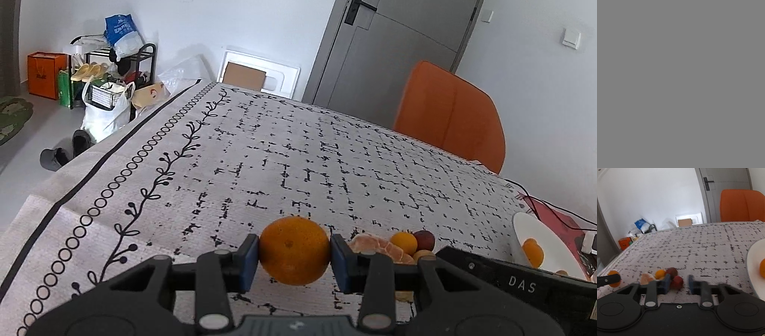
The camera sees the small orange fruit seen at (x=660, y=274) at a depth of 185 millimeters.
The actual distance between the white plate seen at (x=756, y=292) and the peeled mandarin seen at (x=646, y=278) is close to 190 millimeters.
As far as I can tell, the orange chair seen at (x=746, y=206) is 501 millimeters from the camera.
The depth at the white plate seen at (x=756, y=292) is 81 millimeters.
distance from the orange chair seen at (x=746, y=206) to the point at (x=714, y=185) is roughly 947 millimeters
Along the camera's viewing axis, the point at (x=697, y=241) is 289 millimeters out.
